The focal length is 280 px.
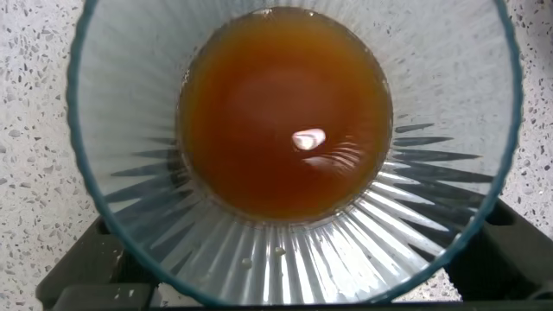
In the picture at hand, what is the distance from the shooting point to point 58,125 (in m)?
0.158

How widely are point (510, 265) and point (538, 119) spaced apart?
0.469ft

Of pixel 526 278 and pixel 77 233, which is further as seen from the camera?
pixel 77 233

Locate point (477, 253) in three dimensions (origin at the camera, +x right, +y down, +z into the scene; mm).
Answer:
(57, 27, 76)

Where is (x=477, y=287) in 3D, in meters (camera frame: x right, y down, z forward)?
(0.057, 0.037, 0.076)

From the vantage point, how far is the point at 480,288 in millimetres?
75

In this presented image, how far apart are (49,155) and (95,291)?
0.444 feet

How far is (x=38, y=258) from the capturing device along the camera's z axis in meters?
0.159

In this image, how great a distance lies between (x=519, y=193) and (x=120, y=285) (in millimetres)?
204

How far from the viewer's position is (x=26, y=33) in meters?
0.158

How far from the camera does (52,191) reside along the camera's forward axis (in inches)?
6.24

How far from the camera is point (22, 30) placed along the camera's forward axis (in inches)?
6.21

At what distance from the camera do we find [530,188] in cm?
16.1

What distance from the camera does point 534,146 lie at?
161 millimetres

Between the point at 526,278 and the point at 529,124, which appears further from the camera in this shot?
the point at 529,124

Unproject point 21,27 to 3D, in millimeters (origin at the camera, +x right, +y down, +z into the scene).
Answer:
(-142, -72, 158)

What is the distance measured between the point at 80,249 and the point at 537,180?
223 millimetres

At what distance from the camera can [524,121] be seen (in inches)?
6.33

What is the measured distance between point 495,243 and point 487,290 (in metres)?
0.013

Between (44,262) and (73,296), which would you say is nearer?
(73,296)

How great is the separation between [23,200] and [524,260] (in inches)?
8.78
